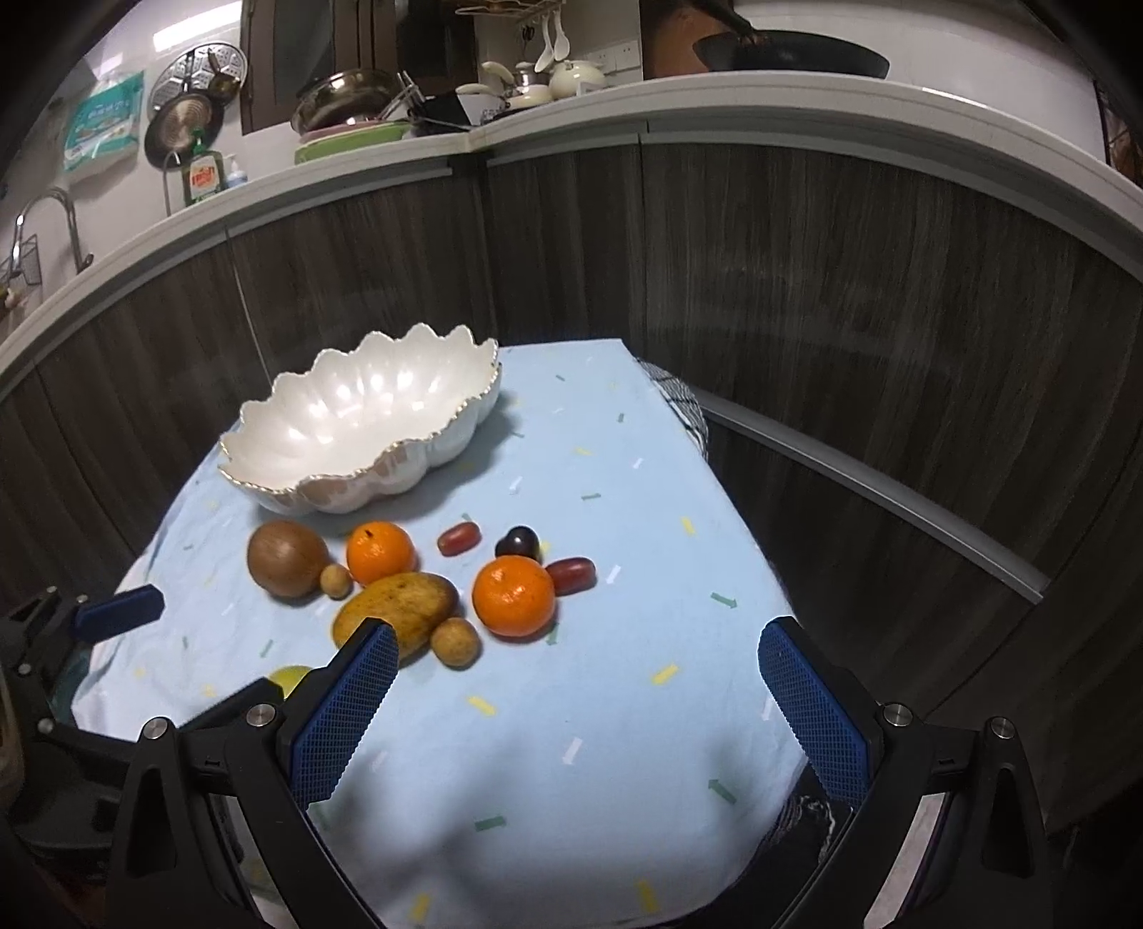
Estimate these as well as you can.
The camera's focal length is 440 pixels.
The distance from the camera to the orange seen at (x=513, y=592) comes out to 21.7 centimeters.
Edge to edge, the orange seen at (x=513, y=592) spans 4.3 centimeters.
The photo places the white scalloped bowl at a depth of 41.8 centimeters.
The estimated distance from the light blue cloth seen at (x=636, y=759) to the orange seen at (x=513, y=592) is 10.2 centimeters.
